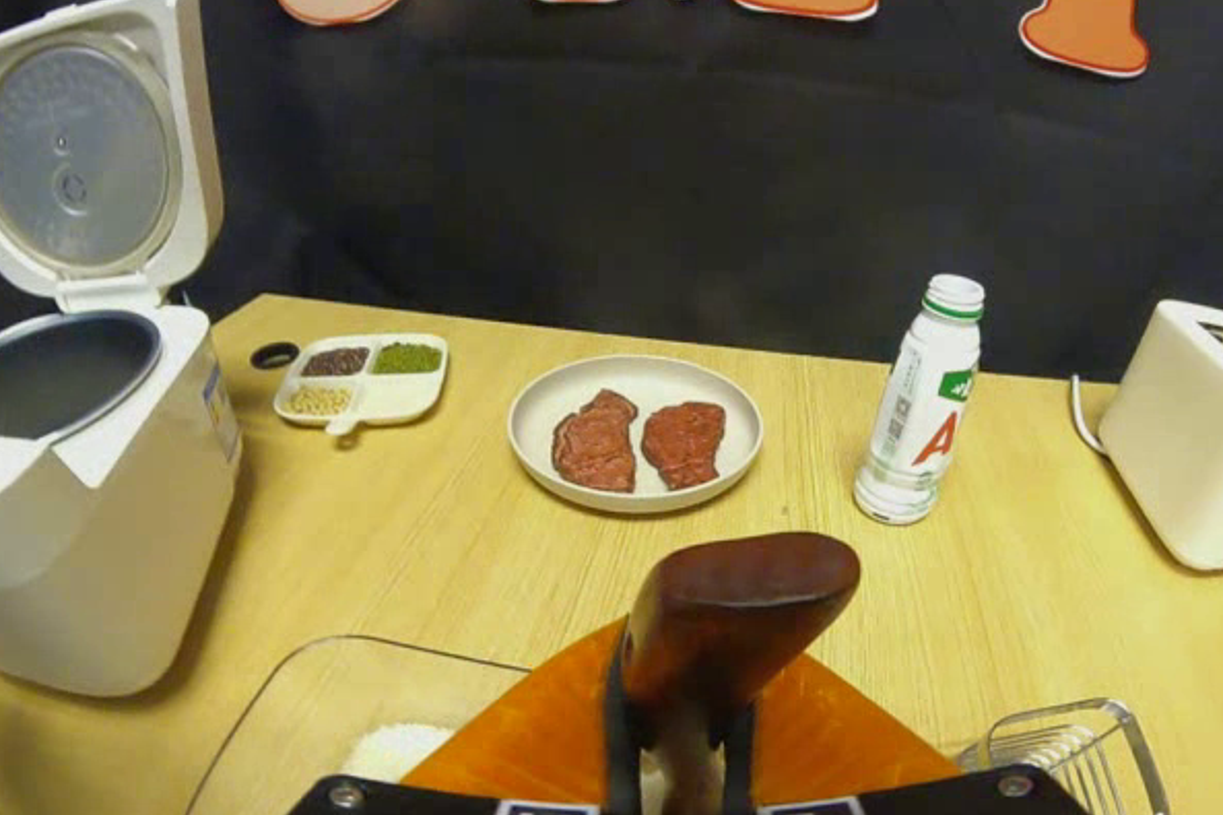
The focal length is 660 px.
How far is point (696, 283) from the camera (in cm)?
73.3
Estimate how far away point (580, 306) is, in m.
0.775
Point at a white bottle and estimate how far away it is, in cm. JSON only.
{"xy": [935, 368], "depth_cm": 37.9}
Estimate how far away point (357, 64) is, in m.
0.667
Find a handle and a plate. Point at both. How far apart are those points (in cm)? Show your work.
Handle: at (741, 601), depth: about 7.7 cm
Plate: at (650, 378), depth: about 58.5 cm
Difference across the image: about 2.9 cm
Depth difference = 58.5 - 7.7 = 50.8 cm
Distance = sqrt(difference across the image^2 + depth difference^2) = sqrt(2.9^2 + 50.8^2) = 50.9 cm
